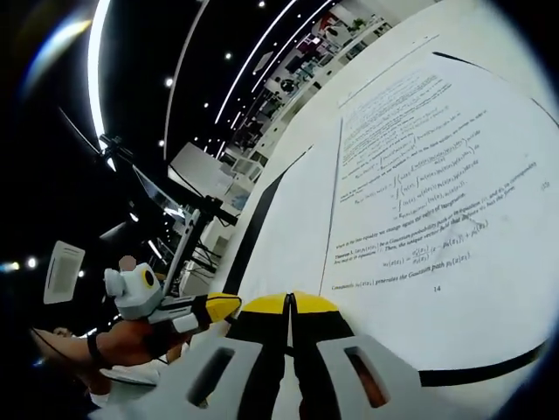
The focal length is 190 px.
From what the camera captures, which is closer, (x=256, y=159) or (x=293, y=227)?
(x=293, y=227)

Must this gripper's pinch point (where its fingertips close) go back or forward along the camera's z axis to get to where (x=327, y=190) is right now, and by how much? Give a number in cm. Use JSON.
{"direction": "forward", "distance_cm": 5.3}

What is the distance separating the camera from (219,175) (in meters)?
4.37

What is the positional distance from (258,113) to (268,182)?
5331mm

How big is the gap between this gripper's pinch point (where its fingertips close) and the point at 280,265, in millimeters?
59

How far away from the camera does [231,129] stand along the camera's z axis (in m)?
5.09

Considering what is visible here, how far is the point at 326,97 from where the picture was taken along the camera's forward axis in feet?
1.70

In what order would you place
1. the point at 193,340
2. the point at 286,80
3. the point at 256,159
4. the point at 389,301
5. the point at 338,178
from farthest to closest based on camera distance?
1. the point at 286,80
2. the point at 256,159
3. the point at 193,340
4. the point at 338,178
5. the point at 389,301

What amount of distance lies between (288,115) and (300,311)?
2.91m

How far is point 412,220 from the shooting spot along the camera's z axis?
3.12 inches

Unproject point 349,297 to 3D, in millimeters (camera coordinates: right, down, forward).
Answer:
(35, 45, 90)

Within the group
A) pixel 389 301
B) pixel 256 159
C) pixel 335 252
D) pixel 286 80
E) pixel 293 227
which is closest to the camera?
pixel 389 301

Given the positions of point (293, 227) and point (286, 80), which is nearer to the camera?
point (293, 227)

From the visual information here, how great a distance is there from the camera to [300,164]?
0.32 meters

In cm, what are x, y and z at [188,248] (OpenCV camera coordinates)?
(-28.9, 9.9, 48.3)

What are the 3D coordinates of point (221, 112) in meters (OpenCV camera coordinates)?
(-1.972, -3.084, 4.748)

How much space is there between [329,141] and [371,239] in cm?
19.4

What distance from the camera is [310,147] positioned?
344mm

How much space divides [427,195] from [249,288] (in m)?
0.22

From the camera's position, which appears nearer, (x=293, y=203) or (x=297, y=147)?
(x=293, y=203)

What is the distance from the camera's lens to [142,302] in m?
0.16

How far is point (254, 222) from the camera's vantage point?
0.39 m

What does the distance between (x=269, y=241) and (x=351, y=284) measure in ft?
0.55

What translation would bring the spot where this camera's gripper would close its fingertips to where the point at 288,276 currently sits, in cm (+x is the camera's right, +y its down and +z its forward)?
(-0.2, -0.6, 3.1)

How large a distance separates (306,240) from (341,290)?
72 millimetres

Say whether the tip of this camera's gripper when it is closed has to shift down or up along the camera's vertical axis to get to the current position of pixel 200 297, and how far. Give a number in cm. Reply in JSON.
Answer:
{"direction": "down", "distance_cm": 6.0}

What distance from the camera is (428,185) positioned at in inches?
3.07
